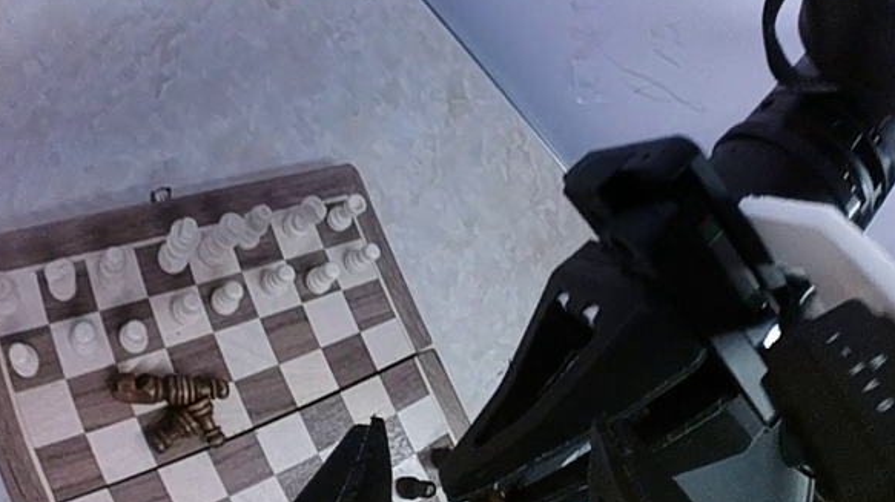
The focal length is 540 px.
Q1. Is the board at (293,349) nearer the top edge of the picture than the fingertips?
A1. yes

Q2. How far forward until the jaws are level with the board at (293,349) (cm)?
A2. 16.4

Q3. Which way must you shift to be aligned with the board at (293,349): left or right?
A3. left

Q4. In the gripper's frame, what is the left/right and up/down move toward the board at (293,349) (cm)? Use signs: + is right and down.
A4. [-11.4, 13.8]

